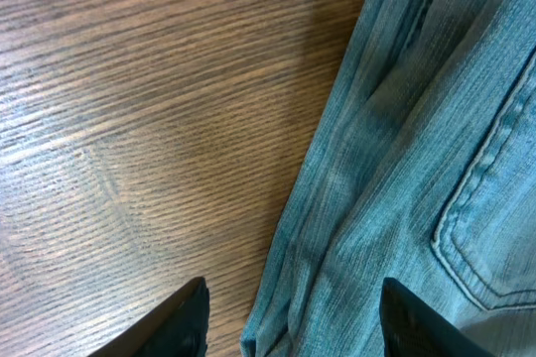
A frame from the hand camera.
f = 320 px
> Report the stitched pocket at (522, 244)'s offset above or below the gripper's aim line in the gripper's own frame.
It's 0.025 m down in the gripper's frame.
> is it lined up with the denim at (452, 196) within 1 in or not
no
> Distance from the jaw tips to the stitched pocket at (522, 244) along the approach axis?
Roughly 0.055 m ahead of the tips.
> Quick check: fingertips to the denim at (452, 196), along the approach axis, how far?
Roughly 0.041 m.
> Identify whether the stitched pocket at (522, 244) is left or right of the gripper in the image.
Going by the photo, right.
